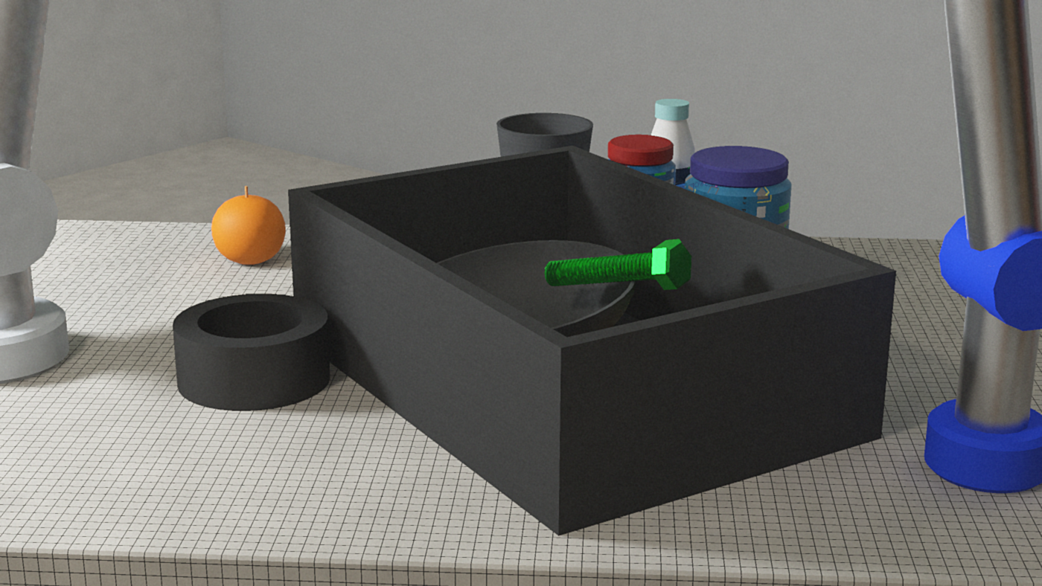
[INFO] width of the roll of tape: 4.3 inches
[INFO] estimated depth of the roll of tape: 42.5 inches
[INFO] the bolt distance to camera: 44.2 inches
